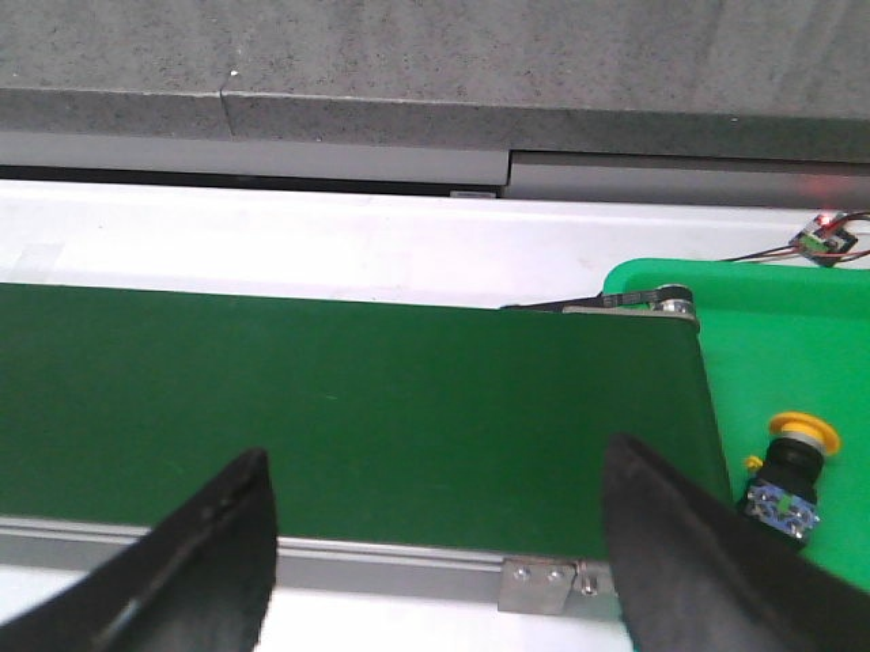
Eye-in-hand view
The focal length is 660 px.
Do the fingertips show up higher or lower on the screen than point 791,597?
higher
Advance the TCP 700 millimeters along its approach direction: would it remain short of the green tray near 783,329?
no
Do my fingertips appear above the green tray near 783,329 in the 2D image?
no
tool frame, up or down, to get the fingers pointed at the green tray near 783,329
down
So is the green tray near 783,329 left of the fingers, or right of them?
right
